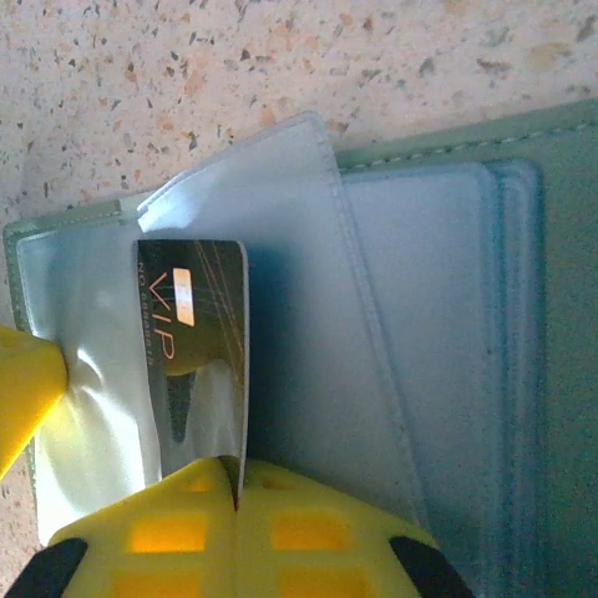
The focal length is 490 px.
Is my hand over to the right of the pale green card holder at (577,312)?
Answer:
No
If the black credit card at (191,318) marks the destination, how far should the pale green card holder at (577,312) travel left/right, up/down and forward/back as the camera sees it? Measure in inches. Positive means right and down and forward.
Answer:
(-2.1, +0.1, +1.1)
